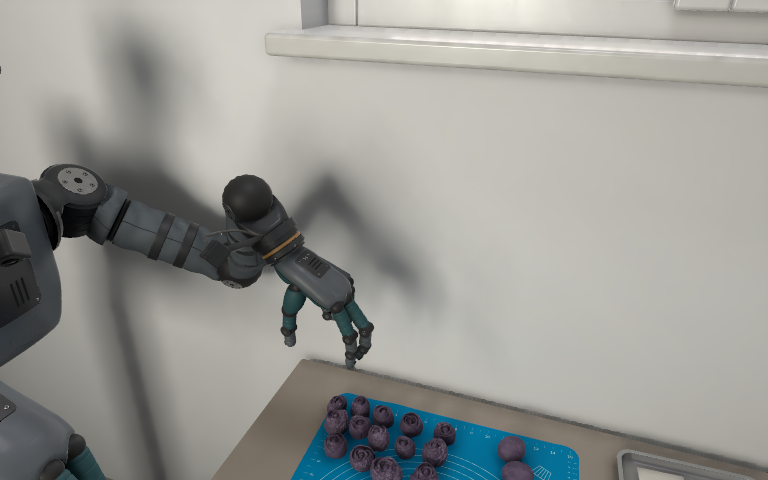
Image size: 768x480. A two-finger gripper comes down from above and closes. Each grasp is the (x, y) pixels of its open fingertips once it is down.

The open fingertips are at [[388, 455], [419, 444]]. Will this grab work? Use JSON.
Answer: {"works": true}

